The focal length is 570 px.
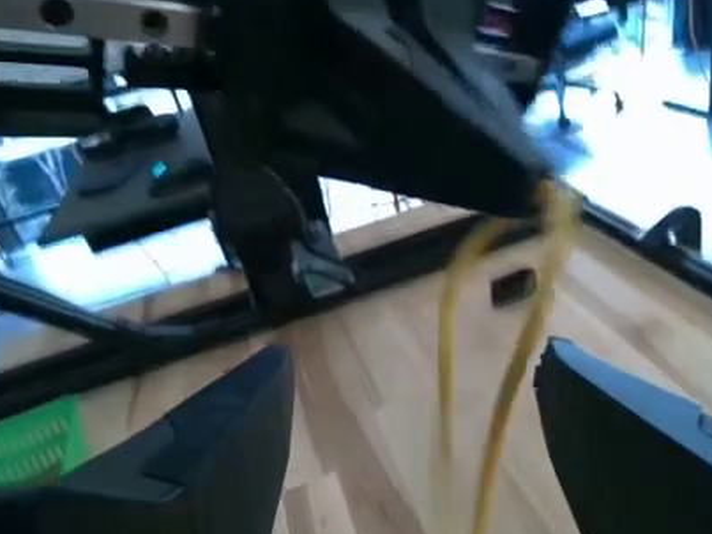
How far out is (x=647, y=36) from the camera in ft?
11.557

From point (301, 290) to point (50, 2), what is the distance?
20.75 inches

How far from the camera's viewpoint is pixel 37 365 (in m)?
0.629

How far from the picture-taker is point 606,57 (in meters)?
3.611

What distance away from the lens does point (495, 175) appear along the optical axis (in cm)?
10.9

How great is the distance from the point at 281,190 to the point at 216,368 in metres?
0.193

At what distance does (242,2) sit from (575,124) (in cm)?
350.2

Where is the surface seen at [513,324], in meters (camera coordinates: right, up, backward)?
(0.149, -0.054, -0.540)

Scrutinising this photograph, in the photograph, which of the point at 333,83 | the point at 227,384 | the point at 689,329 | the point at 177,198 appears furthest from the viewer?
the point at 177,198

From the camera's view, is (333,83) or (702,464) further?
(333,83)

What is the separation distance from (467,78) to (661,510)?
8.9 cm

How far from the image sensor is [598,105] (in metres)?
3.534

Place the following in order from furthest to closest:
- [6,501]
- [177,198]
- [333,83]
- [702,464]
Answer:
[177,198] → [333,83] → [702,464] → [6,501]

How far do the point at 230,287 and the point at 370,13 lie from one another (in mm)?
619

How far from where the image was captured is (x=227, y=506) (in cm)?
6.7

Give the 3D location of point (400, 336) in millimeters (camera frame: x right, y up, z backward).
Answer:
(44, -69, -564)

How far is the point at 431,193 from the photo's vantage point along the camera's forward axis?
0.119 meters

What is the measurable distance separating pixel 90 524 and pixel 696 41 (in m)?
4.223

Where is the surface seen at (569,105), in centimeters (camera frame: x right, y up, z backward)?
(134.5, 101.7, -357.0)

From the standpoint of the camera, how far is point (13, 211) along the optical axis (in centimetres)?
313.9

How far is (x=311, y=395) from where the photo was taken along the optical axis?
519mm

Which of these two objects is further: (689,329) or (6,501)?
(689,329)
